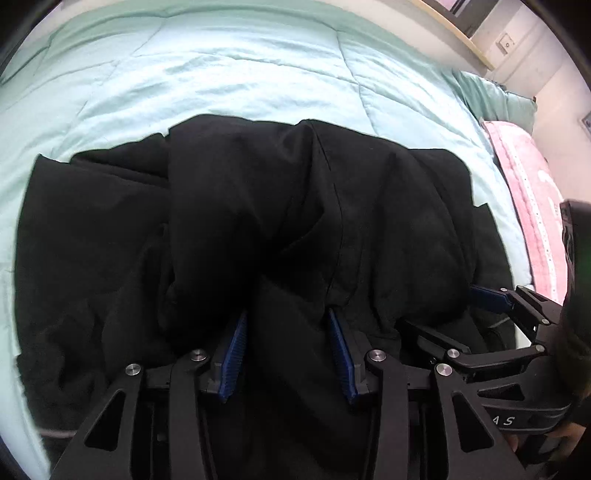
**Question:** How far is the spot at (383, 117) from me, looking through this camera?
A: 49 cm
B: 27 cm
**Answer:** B: 27 cm

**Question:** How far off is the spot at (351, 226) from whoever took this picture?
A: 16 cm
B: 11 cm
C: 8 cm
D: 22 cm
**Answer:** B: 11 cm

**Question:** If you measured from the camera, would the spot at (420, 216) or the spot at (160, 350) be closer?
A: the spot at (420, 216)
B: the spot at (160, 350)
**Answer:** B: the spot at (160, 350)

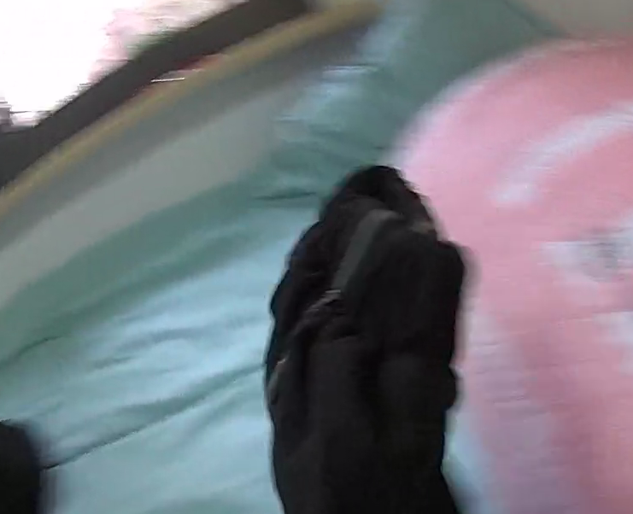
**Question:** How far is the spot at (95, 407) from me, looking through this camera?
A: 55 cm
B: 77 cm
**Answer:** A: 55 cm

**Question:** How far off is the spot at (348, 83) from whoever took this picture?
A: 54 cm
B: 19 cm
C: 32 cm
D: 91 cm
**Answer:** A: 54 cm

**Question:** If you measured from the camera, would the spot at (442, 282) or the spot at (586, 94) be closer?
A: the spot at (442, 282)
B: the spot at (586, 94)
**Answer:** A: the spot at (442, 282)

